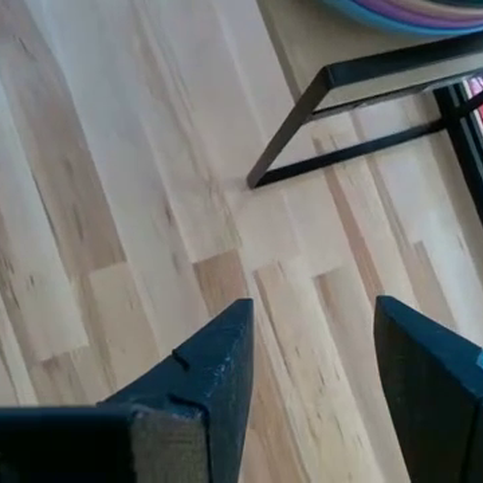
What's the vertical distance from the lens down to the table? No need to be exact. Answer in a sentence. The camera is at 0.35 m.
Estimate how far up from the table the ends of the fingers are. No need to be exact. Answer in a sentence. The tips are 0.24 m up.
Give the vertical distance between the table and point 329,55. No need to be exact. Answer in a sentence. Its height is 0.15 m.
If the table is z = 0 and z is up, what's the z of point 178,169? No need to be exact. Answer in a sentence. Its height is 0.00 m.
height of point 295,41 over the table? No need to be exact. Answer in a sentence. It's 0.15 m up.
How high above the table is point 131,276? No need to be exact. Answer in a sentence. It's 0.00 m up.
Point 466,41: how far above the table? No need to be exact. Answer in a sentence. Its height is 0.18 m.
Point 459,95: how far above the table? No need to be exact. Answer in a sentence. It's 0.02 m up.
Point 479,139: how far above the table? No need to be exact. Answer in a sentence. It's 0.02 m up.
